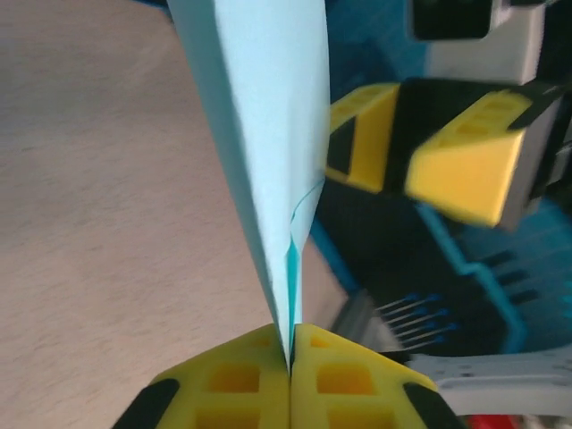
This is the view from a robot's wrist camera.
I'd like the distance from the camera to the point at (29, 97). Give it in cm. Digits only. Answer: 39.7
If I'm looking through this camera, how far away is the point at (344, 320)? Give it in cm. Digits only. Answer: 66.2
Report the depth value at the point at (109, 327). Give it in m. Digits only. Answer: 0.344
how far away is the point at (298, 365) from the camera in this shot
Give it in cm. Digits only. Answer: 6.8
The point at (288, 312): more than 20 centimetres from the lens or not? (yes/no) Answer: No
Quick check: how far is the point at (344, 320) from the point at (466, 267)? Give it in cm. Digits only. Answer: 25.8
